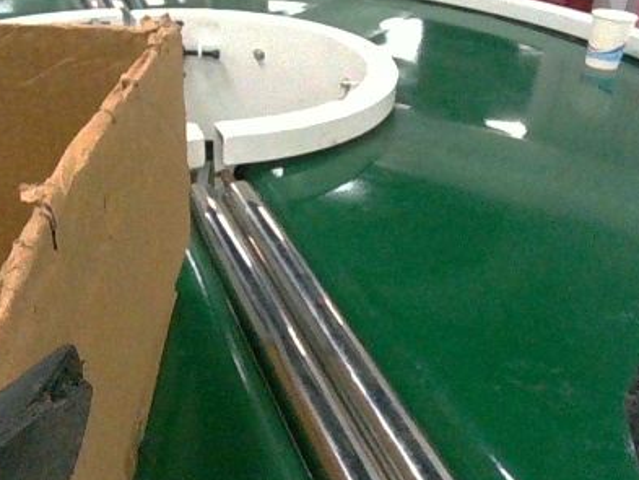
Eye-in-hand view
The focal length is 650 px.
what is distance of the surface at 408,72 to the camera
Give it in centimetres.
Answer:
100.5 centimetres
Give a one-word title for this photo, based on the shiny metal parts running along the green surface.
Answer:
Rails
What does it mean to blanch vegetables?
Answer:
Boil briefly, then chill in ice water
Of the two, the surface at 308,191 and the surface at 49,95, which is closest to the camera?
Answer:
the surface at 49,95
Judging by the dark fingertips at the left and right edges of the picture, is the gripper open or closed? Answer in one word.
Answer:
Open
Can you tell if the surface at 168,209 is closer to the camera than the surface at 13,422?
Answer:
no
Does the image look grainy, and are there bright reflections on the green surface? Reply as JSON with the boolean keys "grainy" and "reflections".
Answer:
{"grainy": true, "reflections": true}
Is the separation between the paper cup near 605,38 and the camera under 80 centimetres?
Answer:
no
